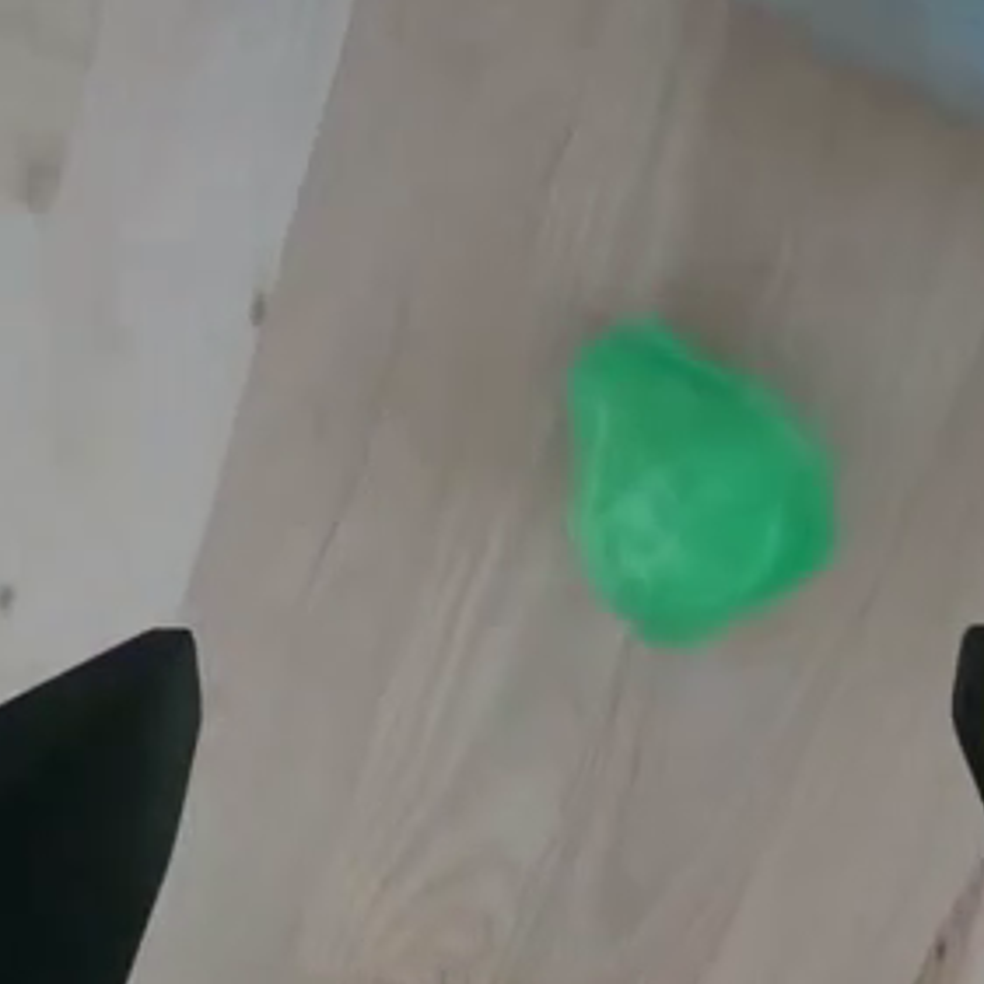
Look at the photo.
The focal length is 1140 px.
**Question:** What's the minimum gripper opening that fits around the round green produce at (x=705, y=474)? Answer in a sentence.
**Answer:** The real-world width of the round green produce at (x=705, y=474) is close to 4.5 cm.

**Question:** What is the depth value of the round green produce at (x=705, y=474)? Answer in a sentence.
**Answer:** The scene depth at the round green produce at (x=705, y=474) is 19.3 cm.

